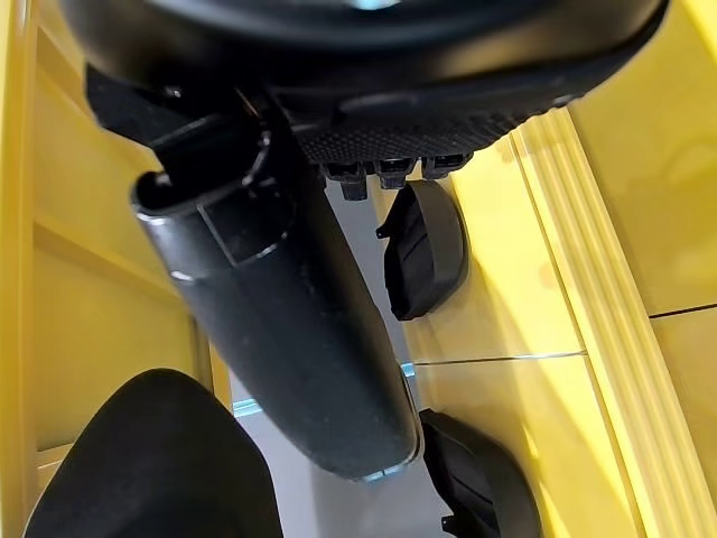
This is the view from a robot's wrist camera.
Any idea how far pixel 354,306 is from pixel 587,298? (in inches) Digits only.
9.0
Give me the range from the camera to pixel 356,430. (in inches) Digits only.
2.7
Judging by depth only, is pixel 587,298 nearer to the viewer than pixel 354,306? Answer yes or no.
no
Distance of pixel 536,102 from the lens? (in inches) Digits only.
2.4
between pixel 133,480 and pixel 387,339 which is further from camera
pixel 133,480
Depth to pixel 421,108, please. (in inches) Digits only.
2.4
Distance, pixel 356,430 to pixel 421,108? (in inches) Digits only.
2.5
